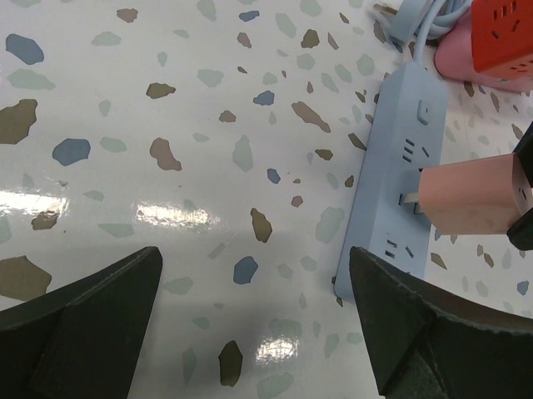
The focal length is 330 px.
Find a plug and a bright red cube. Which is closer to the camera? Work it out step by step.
Plug: at (466, 199), depth: about 15.4 cm
Bright red cube: at (504, 33), depth: about 23.2 cm
Depths: 15.4 < 23.2
Answer: plug
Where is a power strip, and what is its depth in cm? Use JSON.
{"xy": [400, 158], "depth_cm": 20.0}
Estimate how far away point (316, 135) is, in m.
0.210
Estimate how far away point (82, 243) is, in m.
0.141
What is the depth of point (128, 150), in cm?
15.7
